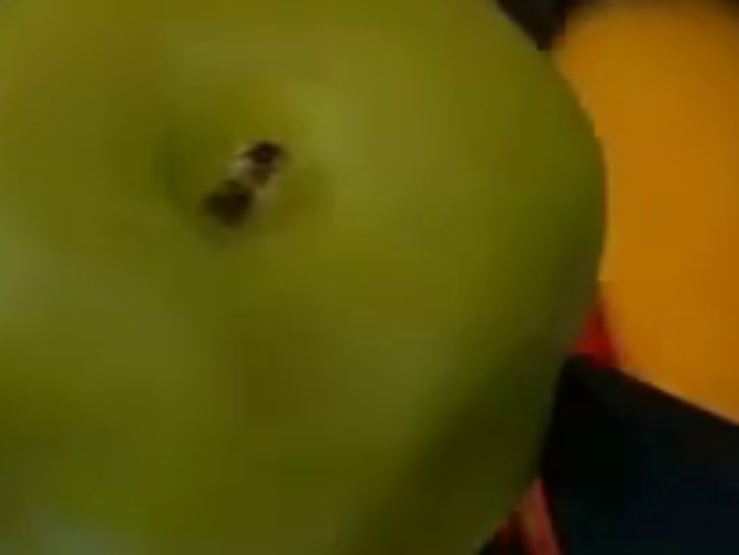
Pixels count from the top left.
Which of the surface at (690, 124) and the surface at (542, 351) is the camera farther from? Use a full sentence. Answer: Comparing how far the surface at (690, 124) and the surface at (542, 351) are from the camera, the farther is the surface at (690, 124).
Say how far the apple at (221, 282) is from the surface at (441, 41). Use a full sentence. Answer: The Euclidean distance from the apple at (221, 282) to the surface at (441, 41) measures 0.030 m.
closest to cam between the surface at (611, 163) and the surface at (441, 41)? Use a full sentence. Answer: In the comparison between the surface at (611, 163) and the surface at (441, 41), the closer to the camera is the surface at (441, 41).
